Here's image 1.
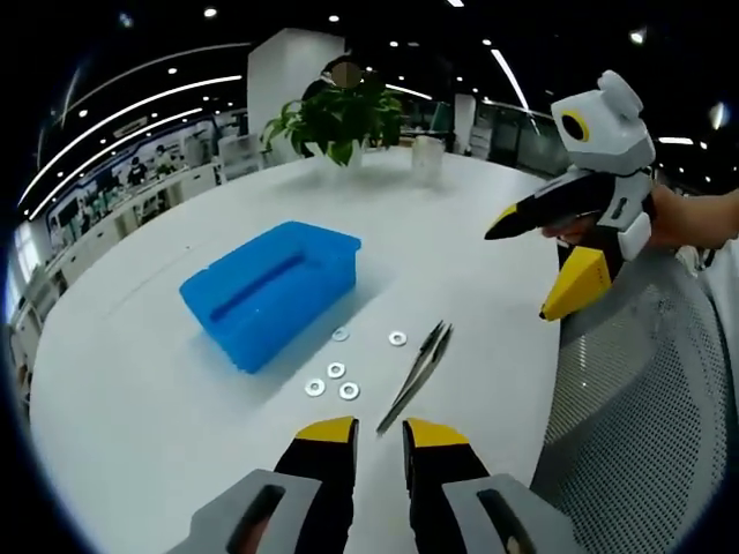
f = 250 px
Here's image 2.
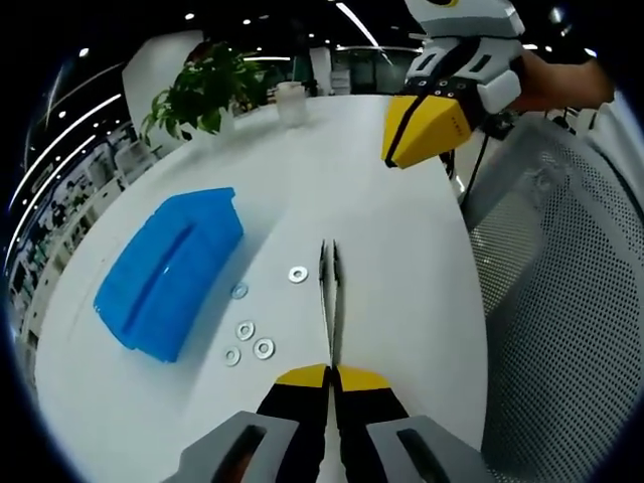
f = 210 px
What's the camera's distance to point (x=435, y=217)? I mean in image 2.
Approx. 21cm.

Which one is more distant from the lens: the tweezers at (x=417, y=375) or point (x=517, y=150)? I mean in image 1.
Point (x=517, y=150).

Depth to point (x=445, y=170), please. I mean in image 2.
Approx. 28cm.

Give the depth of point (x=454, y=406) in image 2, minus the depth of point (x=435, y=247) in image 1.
-25cm.

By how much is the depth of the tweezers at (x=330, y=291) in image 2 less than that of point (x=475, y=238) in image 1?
22cm.

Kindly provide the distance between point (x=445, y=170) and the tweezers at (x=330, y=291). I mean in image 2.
Approx. 27cm.

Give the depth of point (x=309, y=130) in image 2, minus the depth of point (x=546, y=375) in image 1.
29cm.

